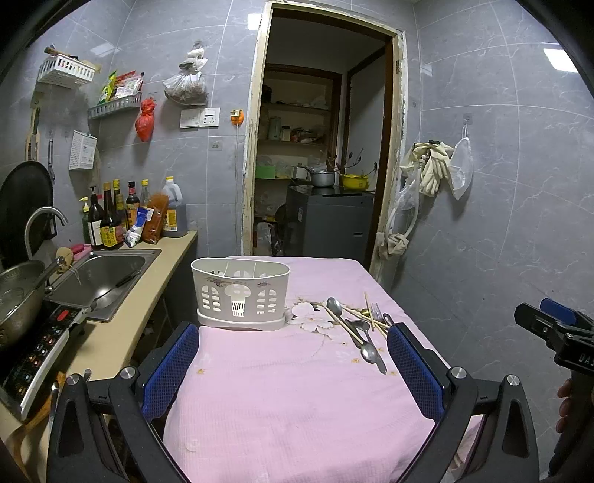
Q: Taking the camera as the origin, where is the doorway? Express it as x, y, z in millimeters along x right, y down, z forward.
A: (542, -1205, 1673)
